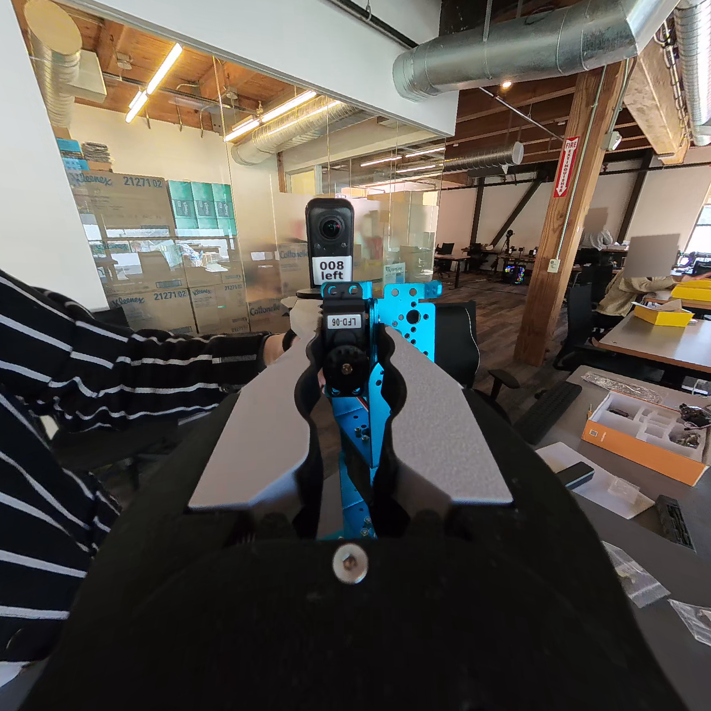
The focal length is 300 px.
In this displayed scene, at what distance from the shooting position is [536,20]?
1.947 m

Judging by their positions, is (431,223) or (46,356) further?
(431,223)

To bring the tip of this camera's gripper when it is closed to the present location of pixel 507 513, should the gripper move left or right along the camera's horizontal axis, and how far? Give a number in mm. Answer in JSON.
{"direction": "right", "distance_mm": 33}

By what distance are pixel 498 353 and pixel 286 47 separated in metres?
3.456

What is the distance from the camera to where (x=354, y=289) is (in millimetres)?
145

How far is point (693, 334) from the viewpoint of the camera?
2.009 meters

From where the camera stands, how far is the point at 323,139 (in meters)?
3.901

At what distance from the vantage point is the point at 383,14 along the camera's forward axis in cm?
246.8

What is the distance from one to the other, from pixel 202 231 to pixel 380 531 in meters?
2.422

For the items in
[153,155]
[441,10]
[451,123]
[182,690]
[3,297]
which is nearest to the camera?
[182,690]

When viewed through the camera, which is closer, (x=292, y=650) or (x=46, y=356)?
(x=292, y=650)

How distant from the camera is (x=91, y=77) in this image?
251.3 cm

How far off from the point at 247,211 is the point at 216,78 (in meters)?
2.741

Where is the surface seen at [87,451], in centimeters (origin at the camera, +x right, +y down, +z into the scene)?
(-93.3, 33.5, 103.9)

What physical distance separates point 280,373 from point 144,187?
2.375 metres

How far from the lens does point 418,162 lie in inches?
130.70

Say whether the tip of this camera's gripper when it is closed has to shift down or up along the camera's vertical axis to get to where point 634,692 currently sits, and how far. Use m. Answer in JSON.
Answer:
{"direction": "down", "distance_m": 0.058}

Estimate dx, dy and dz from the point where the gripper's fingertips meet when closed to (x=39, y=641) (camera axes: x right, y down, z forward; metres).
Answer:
(-0.272, 0.261, 0.105)

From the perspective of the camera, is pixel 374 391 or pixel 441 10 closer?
pixel 374 391

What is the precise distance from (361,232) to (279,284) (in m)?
1.070

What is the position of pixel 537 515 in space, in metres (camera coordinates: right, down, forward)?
(0.037, 0.033, 0.061)

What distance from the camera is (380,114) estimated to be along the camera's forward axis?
110.34 inches

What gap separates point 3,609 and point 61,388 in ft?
0.635

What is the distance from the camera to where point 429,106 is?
10.178ft

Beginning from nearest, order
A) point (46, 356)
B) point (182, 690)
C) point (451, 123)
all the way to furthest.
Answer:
point (182, 690)
point (46, 356)
point (451, 123)

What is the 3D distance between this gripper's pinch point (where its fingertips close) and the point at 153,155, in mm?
5725

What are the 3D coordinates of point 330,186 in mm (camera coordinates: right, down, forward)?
(-280, -1897, 3341)
